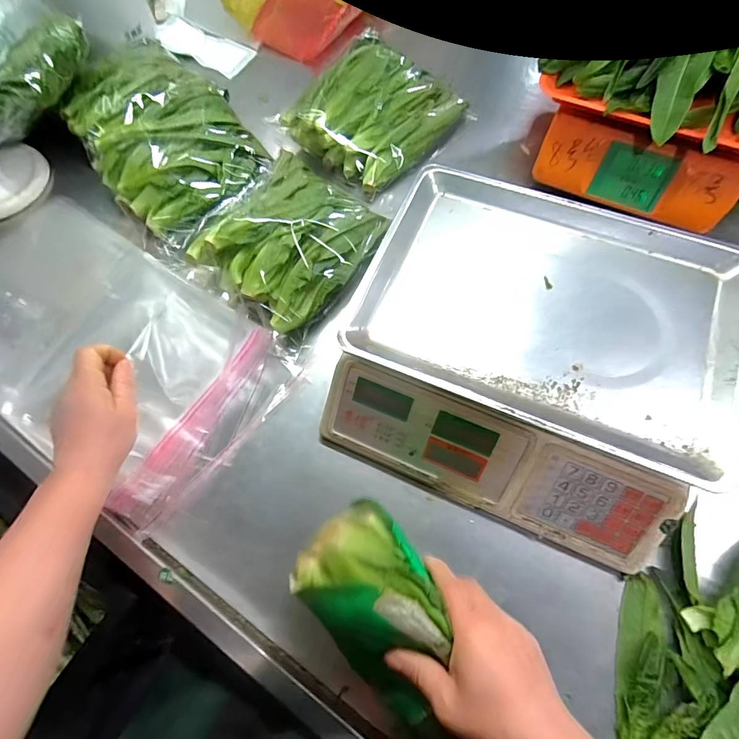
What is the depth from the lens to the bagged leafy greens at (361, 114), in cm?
60.7
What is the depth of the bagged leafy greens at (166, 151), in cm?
61.0
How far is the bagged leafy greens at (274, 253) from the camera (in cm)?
52.5
